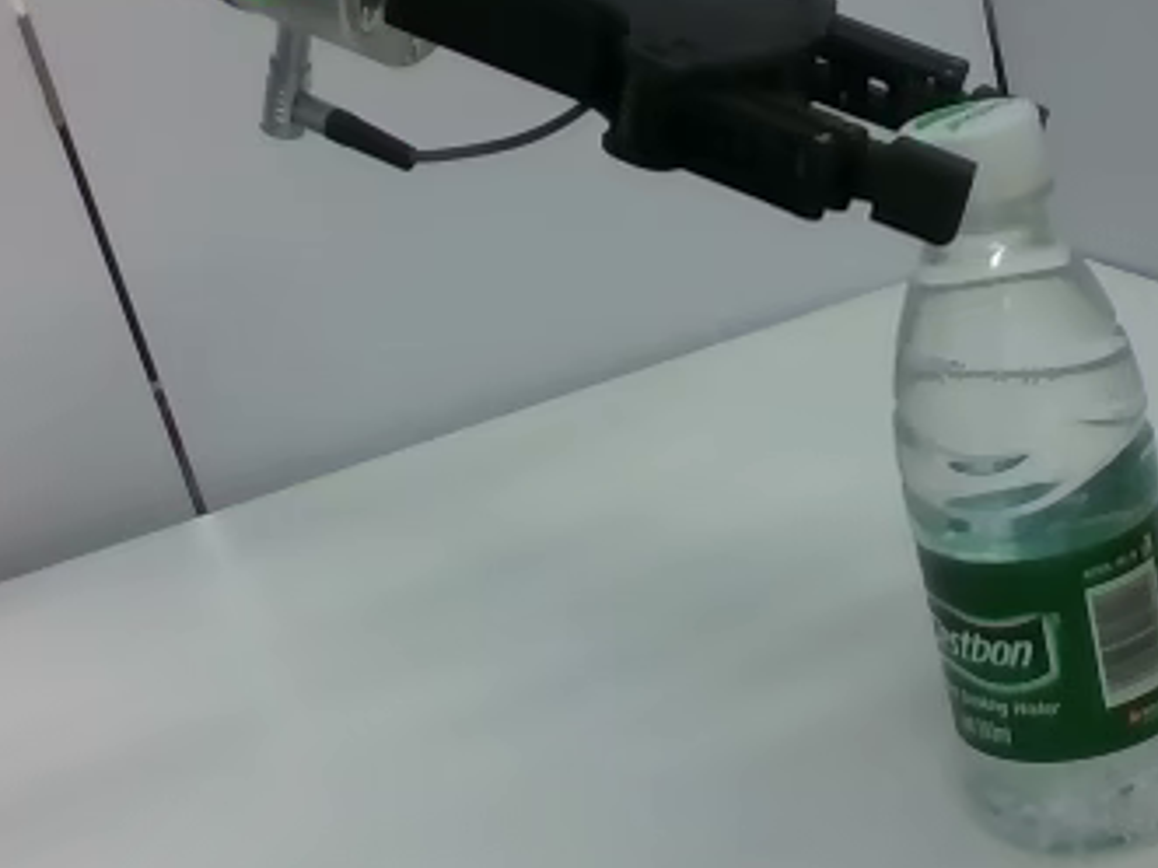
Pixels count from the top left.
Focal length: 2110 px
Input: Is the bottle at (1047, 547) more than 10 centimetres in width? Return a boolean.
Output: False
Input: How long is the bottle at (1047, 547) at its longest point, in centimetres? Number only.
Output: 17.8
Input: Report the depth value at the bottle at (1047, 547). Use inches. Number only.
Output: 18.7
